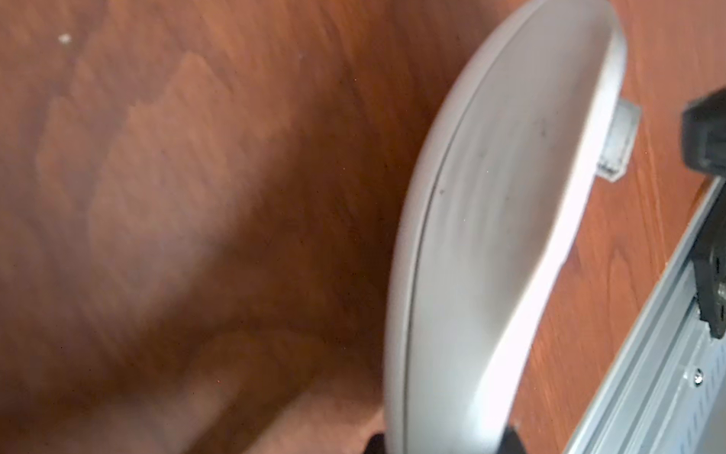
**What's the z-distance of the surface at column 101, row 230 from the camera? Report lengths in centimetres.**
Somewhere near 8.9 centimetres.

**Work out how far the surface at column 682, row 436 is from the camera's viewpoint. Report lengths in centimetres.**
Its depth is about 28.8 centimetres.

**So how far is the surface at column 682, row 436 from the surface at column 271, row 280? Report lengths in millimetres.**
It's about 290 millimetres.

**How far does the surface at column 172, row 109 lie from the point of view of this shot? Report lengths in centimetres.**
Roughly 9.1 centimetres from the viewpoint.

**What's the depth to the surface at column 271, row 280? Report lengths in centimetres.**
Estimated at 10.8 centimetres.

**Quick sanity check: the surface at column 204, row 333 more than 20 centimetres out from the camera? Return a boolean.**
false

